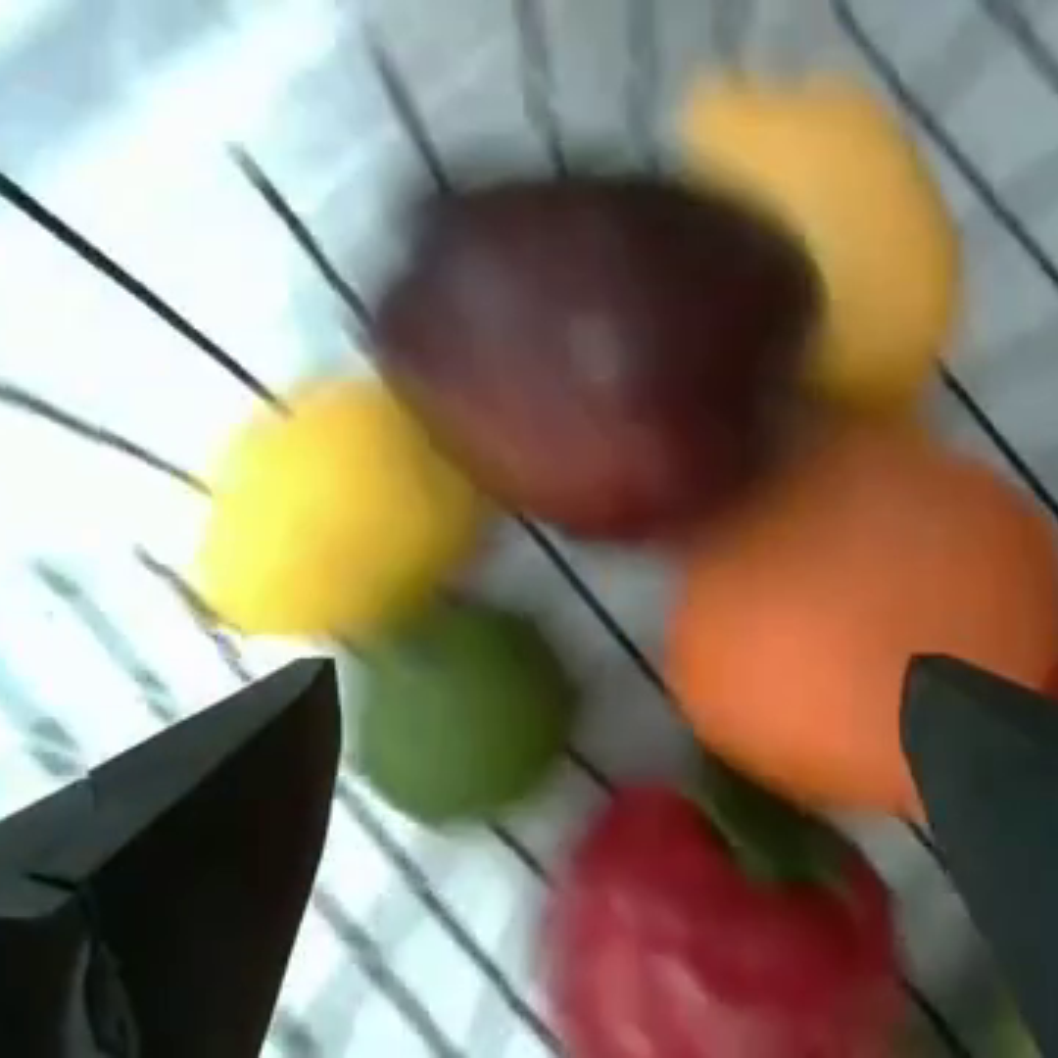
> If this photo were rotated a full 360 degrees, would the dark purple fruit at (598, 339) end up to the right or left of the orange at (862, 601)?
left
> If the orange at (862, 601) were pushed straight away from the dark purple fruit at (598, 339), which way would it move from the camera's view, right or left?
right
